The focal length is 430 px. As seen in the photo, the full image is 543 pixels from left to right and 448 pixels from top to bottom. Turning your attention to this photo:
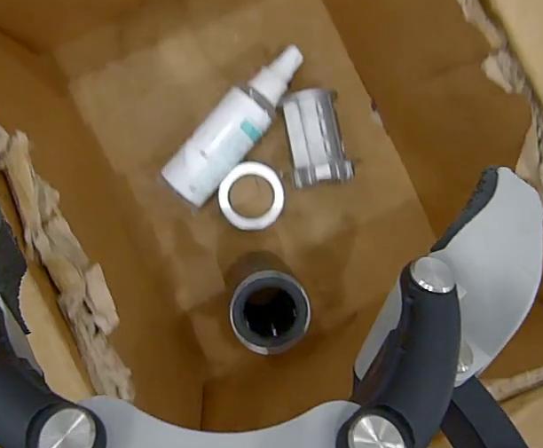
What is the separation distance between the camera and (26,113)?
22.0 centimetres

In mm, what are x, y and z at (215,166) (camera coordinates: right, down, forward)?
(-44, -40, 299)

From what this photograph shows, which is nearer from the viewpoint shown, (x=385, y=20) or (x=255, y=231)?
(x=385, y=20)

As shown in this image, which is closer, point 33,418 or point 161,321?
point 33,418

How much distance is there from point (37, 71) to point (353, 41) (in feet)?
0.751

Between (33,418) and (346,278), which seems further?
(346,278)

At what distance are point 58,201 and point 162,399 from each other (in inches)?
4.92

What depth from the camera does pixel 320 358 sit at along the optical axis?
1.063 feet

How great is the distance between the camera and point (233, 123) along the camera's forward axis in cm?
29.3

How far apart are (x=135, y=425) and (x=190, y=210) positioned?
0.273m

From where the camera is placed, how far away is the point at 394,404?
7.1cm

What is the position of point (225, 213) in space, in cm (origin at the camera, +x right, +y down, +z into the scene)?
(-3.9, -0.7, 32.6)

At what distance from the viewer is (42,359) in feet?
0.618

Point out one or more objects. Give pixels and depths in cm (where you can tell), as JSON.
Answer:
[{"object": "ribbed grey spool", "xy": [320, 139], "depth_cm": 29.5}, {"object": "black tube", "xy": [271, 311], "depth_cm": 30.5}, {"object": "smooth white spray bottle", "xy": [227, 131], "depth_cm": 29.4}, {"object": "metal ring", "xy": [252, 196]}]

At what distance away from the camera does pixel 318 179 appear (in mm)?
303

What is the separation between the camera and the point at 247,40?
1.037 feet

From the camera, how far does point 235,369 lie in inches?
14.04

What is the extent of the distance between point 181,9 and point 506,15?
0.230m
